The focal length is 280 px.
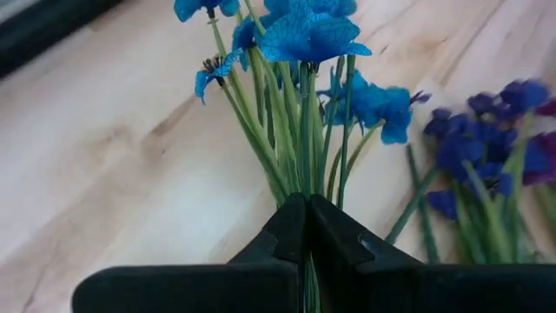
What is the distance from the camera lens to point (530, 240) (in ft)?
0.763

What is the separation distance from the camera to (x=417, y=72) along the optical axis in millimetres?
259

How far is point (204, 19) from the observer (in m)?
0.230

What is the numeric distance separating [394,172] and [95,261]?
0.718ft

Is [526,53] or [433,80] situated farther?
[526,53]

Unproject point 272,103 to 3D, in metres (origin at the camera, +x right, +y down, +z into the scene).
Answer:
(-0.004, -0.025, 0.127)

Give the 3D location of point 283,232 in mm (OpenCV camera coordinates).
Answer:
(1, 19, 73)

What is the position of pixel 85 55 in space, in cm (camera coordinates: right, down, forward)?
(-14.3, -7.6, 20.3)

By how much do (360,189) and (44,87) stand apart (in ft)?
0.777

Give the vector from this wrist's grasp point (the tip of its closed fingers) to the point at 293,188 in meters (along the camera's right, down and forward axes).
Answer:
(-0.005, -0.007, 0.010)

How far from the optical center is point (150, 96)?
0.670 feet

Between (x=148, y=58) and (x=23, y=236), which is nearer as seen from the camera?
(x=23, y=236)

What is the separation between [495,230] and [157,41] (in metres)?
0.288

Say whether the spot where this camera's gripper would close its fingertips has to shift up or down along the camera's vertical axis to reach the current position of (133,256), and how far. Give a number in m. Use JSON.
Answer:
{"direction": "down", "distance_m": 0.042}

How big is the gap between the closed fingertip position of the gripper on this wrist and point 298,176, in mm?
15

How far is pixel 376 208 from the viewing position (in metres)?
0.215

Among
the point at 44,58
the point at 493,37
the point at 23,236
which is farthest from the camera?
the point at 493,37

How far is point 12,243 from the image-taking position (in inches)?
6.50

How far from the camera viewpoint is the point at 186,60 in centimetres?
21.7

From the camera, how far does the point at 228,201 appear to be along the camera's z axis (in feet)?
0.641

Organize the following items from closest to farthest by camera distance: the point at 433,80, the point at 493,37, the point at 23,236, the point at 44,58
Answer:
the point at 23,236, the point at 44,58, the point at 433,80, the point at 493,37

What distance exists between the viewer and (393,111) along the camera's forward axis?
0.448 feet

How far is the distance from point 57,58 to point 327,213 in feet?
0.737

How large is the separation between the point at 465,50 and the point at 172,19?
277 mm

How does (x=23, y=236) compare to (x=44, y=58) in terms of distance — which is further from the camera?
(x=44, y=58)

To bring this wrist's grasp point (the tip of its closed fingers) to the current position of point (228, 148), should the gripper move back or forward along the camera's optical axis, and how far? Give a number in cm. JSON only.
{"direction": "forward", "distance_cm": 9.6}

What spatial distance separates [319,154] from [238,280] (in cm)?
8.8
